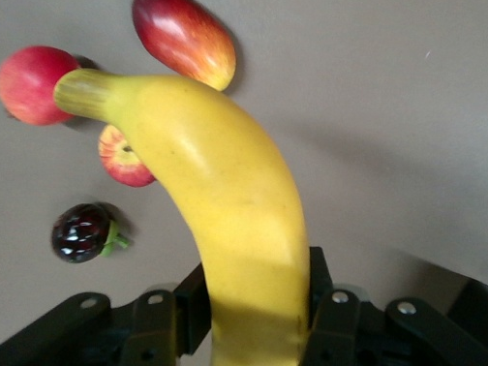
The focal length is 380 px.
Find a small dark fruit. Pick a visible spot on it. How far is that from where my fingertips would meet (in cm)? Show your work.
Where the fingertips would meet: at (265, 279), depth ≈ 16.4 cm
Small dark fruit: at (83, 233), depth ≈ 37.8 cm
Forward = object depth - fingertip depth = 37.8 - 16.4 = 21.4 cm
Right of the fingertips ≈ -19.8 cm
Down from the fingertips ≈ 3.5 cm
Total distance = √(forward² + right² + down²) = √(21.4² + (-19.8)² + 3.5²) = 29.4 cm
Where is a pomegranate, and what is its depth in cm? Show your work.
Pixel: (29, 86)
Opposite edges: (30, 124), (41, 46)
Size in pixels = √((41 - 30)² + (124 - 46)²) = 79 px
Real size ≈ 7.5 cm
Distance = focal length · real size / size in pixels = 380 · 7.5 / 79 = 36.1 cm
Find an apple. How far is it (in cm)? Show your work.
Pixel: (124, 161)
Opposite edges: (101, 133), (138, 186)
Size in pixels = √((138 - 101)² + (186 - 133)²) = 65 px
Real size ≈ 6.0 cm
Distance = focal length · real size / size in pixels = 380 · 6.0 / 65 = 35.1 cm
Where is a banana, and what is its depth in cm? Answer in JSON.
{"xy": [229, 222], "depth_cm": 10.7}
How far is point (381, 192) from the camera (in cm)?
40.1
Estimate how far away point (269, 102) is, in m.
0.40
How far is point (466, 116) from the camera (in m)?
0.38
